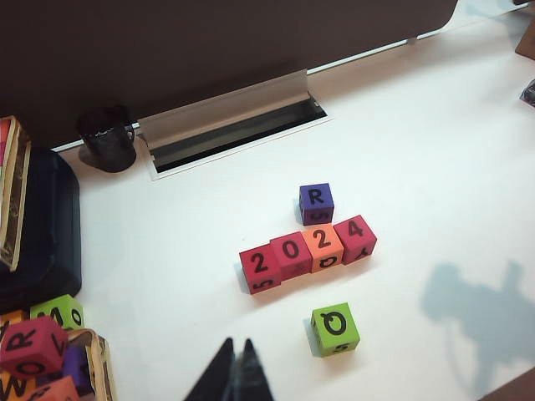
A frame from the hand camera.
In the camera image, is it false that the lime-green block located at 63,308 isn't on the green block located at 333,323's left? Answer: yes
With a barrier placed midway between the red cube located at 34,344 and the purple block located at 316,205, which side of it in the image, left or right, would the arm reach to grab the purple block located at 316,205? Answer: right
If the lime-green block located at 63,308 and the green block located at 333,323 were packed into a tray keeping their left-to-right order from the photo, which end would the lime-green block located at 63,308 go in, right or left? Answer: left
